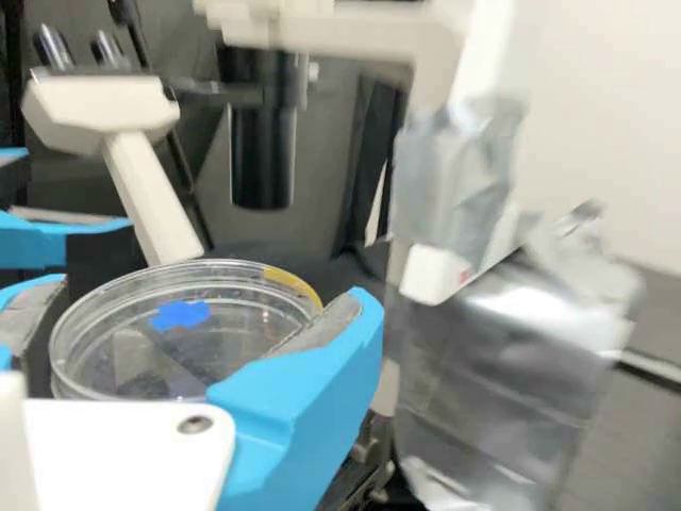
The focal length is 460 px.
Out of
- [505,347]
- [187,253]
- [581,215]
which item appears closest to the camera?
[505,347]

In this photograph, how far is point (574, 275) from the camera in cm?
23.5

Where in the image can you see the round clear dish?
(225, 341)

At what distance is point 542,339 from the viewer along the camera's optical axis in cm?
20.3

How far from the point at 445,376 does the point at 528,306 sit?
0.06 meters

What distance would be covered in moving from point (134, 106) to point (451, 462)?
1.437ft

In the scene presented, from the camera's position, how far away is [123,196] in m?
0.46

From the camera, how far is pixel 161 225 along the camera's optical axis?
44.3 cm

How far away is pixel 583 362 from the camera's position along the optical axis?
0.640ft

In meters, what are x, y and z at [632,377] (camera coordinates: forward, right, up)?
(0.384, 0.235, -0.100)

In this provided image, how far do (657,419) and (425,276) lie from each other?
0.26 metres

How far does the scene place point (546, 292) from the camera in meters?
0.22

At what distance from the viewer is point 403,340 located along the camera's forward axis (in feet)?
0.82

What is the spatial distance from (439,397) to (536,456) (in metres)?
0.05

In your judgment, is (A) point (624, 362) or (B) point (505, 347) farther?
(A) point (624, 362)

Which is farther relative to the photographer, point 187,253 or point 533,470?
point 187,253

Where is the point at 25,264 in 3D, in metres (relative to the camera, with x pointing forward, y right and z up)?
(0.324, -0.221, -0.007)

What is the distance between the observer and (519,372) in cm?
21.3
